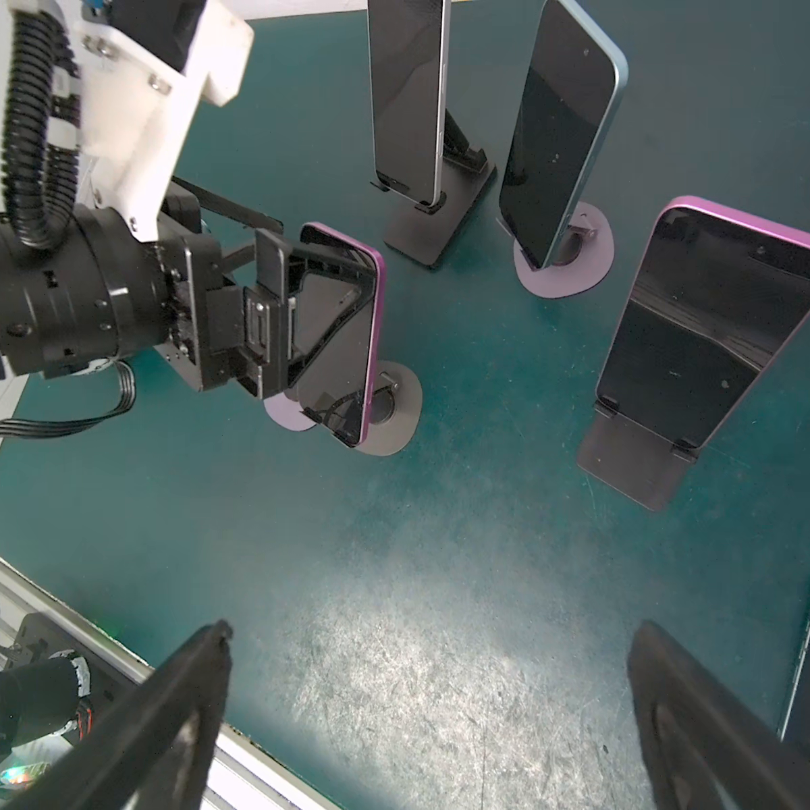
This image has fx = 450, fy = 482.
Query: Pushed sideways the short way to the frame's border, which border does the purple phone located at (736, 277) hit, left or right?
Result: right
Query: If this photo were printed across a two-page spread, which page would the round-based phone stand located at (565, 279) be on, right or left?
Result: right
